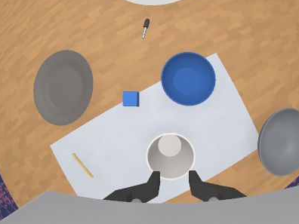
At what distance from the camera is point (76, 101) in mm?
419

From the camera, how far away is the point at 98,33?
418 mm

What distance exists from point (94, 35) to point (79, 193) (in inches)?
16.15

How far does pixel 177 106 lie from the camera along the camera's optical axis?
39.8cm

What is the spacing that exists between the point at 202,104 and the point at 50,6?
53.4cm

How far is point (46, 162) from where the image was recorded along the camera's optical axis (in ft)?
1.424

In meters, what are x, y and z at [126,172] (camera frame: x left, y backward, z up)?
(0.057, -0.410, -0.143)

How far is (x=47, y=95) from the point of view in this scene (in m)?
0.425

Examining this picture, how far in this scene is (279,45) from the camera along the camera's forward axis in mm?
370

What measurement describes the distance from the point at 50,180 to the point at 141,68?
0.391m

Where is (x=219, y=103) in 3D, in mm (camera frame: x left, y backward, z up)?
(-161, -388, 18)

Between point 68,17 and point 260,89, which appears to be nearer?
point 260,89

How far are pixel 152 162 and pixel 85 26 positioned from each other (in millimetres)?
377

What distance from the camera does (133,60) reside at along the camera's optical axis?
408 mm

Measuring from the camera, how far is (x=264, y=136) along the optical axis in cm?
37.1

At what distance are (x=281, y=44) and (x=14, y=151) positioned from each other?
841 millimetres

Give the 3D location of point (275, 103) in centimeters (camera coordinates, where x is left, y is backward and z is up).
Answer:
(-31.7, -37.3, 2.0)

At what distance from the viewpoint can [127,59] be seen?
41.0 centimetres

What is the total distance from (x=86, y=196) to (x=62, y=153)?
127 millimetres
